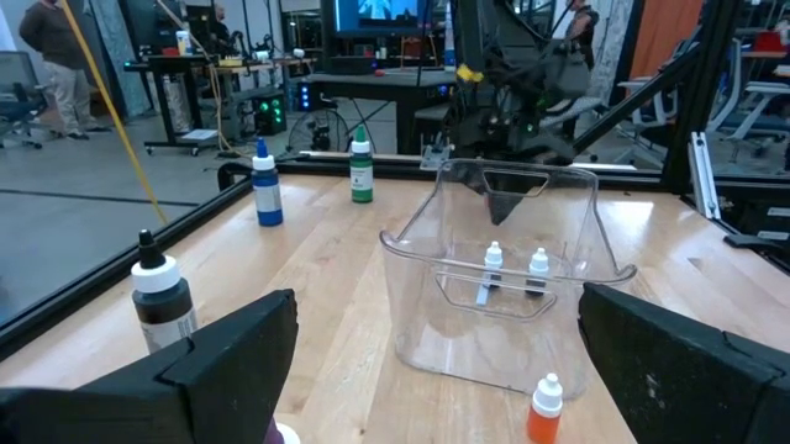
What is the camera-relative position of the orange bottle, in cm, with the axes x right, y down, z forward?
(8.8, 10.0, 23.3)

